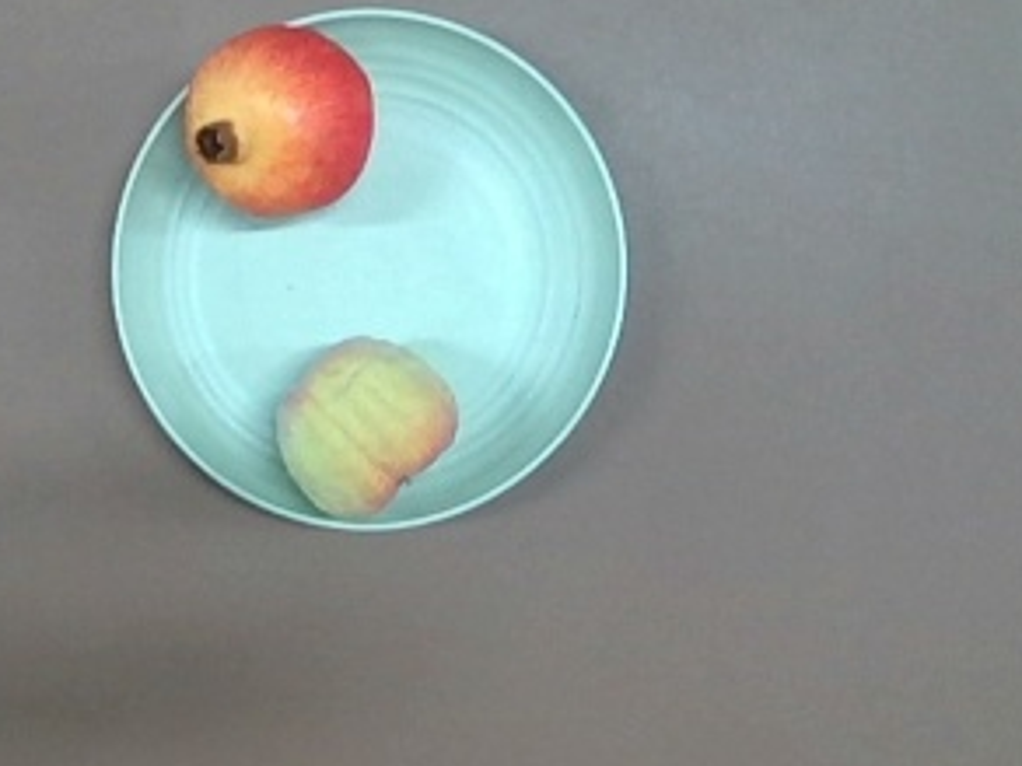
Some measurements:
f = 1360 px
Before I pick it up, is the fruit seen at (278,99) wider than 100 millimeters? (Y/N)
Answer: N
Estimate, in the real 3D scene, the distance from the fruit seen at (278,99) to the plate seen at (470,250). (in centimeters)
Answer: Around 12.5 centimeters
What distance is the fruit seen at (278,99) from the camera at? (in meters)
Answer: Around 0.529 meters
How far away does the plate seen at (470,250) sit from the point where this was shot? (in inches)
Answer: Around 24.1 inches
